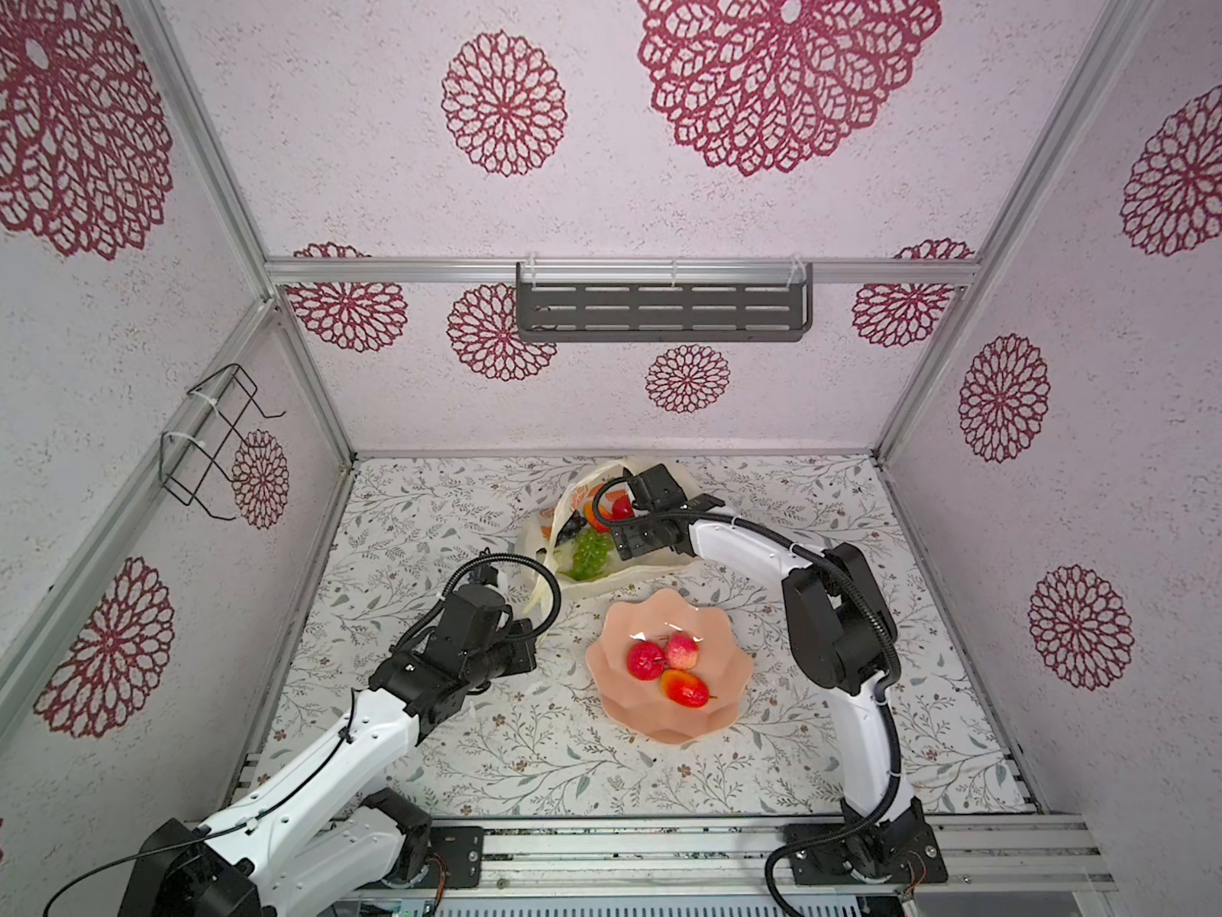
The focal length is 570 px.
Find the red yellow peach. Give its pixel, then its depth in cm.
(683, 651), 88.5 cm
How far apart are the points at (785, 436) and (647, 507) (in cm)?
59.6
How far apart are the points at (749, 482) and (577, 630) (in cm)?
49.5
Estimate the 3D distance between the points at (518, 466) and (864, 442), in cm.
77.0
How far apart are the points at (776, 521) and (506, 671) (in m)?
0.645
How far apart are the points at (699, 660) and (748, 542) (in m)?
0.325
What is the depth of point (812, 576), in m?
0.572
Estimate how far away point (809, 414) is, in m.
1.223
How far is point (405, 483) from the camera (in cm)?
118.5
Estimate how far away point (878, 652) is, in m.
0.589
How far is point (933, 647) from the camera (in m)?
0.960
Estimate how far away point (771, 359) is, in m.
1.109
